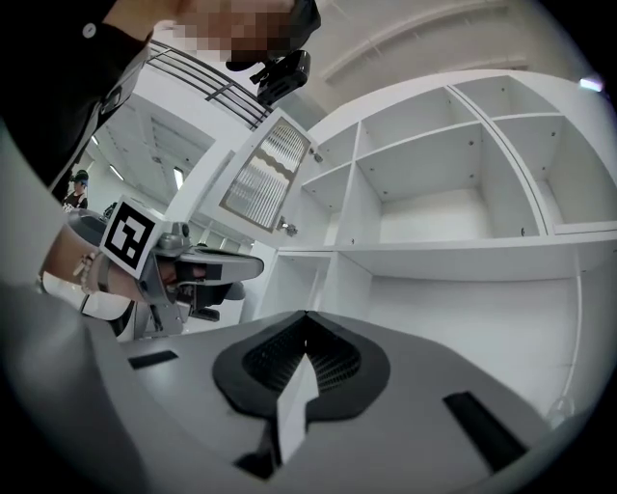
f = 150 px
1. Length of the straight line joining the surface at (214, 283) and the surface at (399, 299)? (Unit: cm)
Roughly 48.7 cm in a straight line.
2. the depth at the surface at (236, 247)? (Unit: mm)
That's 6534 mm.
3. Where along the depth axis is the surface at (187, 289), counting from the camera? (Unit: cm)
The camera is 15.0 cm from the surface at (187, 289).
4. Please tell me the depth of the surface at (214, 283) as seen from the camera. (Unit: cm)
It's roughly 14.8 cm from the lens.
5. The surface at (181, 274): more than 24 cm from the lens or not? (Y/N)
N
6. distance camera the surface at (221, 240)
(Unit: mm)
That's 5903 mm.
